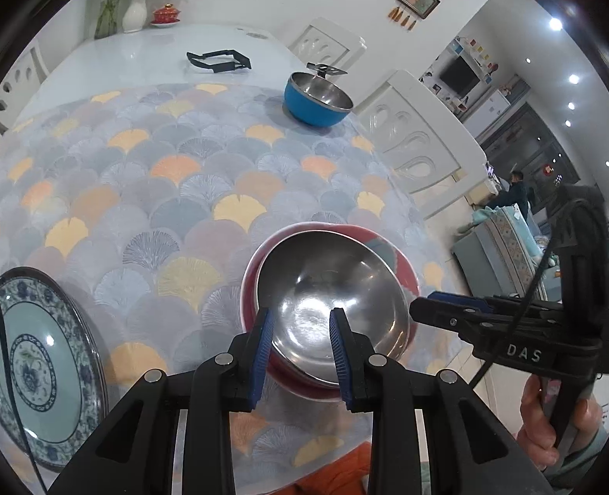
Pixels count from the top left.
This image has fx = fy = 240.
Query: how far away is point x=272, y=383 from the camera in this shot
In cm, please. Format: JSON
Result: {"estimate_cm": 17.6}
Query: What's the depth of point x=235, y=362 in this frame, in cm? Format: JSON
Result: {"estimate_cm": 7.4}
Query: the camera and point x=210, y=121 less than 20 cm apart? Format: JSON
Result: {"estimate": false}
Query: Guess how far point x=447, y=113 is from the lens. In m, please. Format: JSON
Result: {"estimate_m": 0.382}
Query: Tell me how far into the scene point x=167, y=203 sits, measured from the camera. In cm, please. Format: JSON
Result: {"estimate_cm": 20.8}
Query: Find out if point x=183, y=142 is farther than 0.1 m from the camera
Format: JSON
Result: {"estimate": true}
